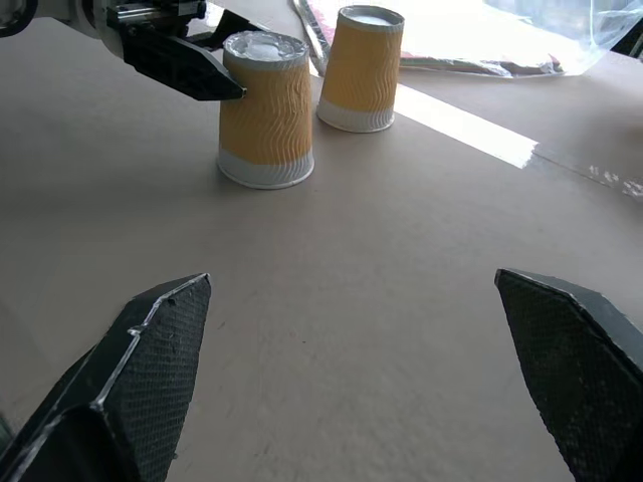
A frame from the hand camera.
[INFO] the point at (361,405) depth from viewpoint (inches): 7.0
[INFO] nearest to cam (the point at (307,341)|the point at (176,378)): point at (176,378)
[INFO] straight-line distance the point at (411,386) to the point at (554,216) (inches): 7.1
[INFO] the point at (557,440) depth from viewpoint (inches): 3.0
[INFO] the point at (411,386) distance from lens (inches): 7.3
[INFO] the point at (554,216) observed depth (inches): 11.1
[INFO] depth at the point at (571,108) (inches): 16.2
